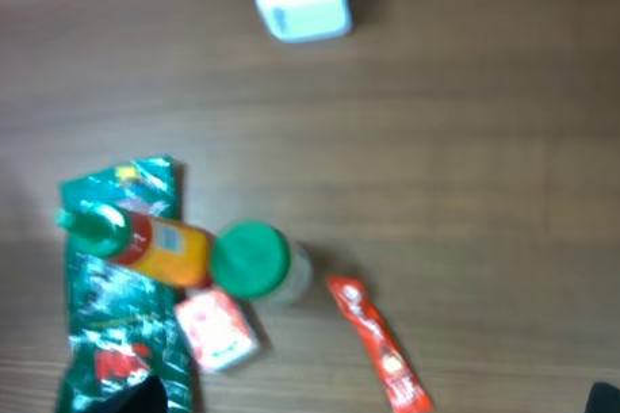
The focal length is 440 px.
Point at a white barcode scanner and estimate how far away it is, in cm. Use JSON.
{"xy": [302, 20], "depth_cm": 46.9}
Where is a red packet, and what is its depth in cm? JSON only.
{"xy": [408, 394], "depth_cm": 39.5}
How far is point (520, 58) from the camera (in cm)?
45.5
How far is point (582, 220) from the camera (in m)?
0.414
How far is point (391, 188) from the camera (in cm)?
44.8
